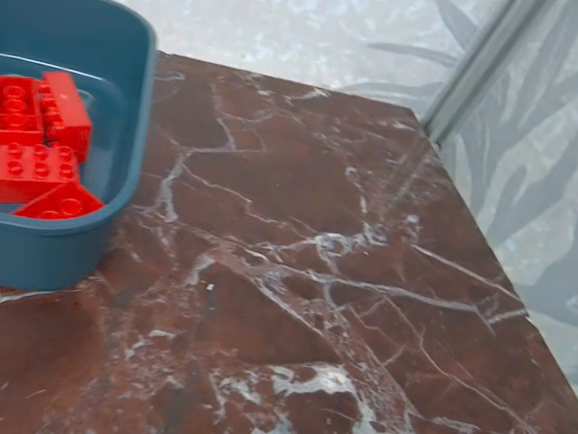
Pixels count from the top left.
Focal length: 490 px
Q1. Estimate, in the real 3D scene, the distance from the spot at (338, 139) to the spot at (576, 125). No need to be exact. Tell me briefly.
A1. Taking depth into account, the spot at (338, 139) and the spot at (576, 125) are 19 centimetres apart.

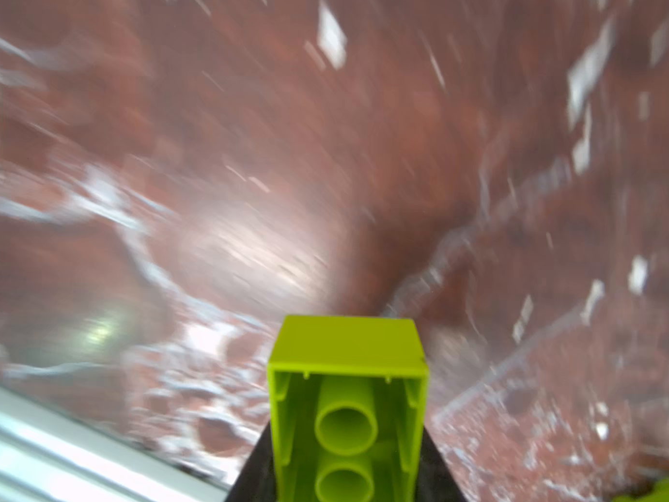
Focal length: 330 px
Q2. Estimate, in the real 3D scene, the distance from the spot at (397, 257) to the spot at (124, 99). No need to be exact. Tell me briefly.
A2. Taking depth into account, the spot at (397, 257) and the spot at (124, 99) are 11 centimetres apart.

